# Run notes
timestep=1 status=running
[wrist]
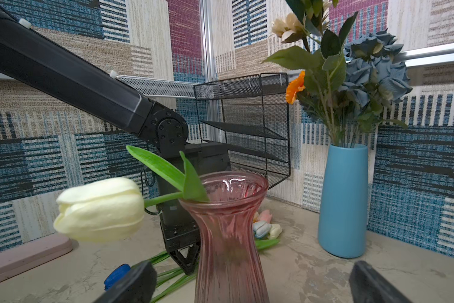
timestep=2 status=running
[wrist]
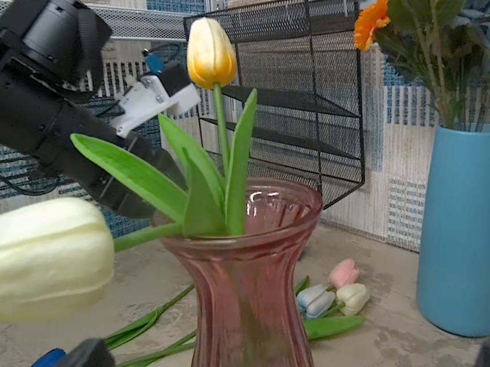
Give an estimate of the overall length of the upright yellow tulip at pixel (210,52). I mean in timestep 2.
Best guess, 47 mm.
